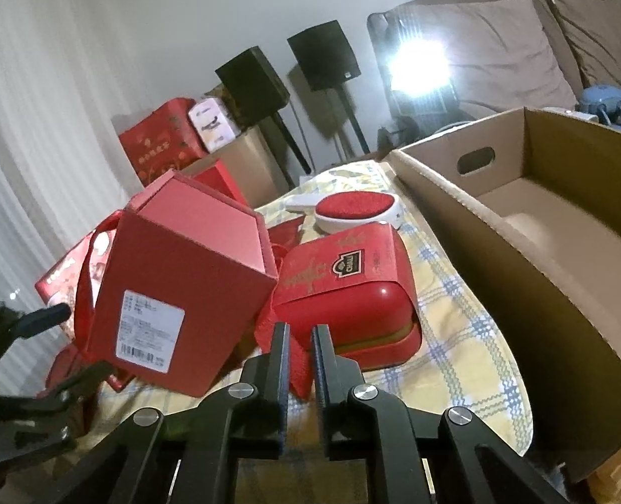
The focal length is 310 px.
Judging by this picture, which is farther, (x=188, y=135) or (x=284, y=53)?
(x=284, y=53)

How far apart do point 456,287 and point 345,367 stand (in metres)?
0.135

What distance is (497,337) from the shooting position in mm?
148

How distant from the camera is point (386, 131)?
0.975 m

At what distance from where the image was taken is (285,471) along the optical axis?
140mm

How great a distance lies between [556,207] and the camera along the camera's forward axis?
313 millimetres

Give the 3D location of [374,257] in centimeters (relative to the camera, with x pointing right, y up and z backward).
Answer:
(3.5, -0.3, -16.6)

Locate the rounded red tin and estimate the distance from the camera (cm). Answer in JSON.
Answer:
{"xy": [350, 288], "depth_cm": 15.3}

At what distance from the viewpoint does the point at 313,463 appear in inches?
5.50

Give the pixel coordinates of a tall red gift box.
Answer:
(185, 299)

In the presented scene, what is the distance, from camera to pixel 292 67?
3.389ft

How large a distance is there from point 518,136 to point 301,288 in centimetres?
41.4

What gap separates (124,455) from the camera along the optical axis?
0.052 m

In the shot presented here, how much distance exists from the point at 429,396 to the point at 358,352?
0.047m

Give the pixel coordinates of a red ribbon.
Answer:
[300,369]

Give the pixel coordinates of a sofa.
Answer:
(556,44)

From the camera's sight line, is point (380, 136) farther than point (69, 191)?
Yes

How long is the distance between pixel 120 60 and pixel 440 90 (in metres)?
1.239

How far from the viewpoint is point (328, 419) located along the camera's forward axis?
7.4cm

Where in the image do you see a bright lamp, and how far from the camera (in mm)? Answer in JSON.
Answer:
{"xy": [419, 64], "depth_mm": 552}

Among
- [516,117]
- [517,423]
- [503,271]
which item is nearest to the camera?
[517,423]

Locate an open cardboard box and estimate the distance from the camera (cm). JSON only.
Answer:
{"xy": [556, 239], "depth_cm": 27.4}

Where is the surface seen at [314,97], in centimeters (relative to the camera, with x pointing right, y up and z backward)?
(1.9, 60.0, -109.5)
